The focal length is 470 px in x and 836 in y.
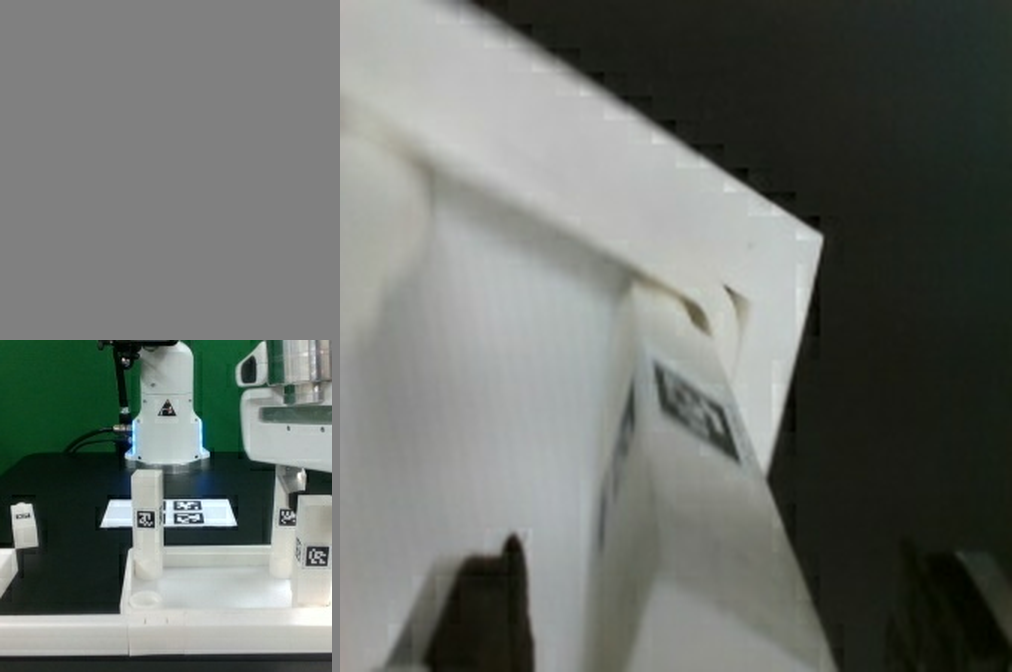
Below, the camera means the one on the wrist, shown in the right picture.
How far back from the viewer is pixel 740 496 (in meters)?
0.094

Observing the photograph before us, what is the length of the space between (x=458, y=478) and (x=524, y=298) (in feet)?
0.163

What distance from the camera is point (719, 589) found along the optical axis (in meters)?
0.069

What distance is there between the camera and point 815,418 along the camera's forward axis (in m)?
0.208

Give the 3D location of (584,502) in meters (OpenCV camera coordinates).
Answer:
(-0.040, 0.040, 0.198)

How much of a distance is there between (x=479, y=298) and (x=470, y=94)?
0.164 feet

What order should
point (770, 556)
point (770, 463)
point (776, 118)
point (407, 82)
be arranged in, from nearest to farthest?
point (770, 556), point (407, 82), point (776, 118), point (770, 463)

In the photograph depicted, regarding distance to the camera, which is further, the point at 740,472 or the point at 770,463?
the point at 770,463

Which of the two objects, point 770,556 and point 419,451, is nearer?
point 770,556

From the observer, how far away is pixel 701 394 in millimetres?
123

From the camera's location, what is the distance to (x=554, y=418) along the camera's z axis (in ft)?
0.628

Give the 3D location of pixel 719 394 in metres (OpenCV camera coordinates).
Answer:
(0.011, 0.010, 0.131)

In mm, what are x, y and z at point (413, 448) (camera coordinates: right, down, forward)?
(-104, 26, 186)

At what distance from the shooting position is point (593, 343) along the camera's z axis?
18.9cm

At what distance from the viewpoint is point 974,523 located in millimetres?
227

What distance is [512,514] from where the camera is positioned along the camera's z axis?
0.640ft

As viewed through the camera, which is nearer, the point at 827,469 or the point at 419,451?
the point at 419,451

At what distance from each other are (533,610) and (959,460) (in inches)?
7.69

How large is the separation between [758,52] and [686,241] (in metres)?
0.055

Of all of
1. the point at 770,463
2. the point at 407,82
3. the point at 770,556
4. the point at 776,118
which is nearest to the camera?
the point at 770,556

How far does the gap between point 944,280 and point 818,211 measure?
0.200ft

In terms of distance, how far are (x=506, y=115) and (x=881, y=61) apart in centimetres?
14.2

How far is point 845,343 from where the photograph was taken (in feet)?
0.670
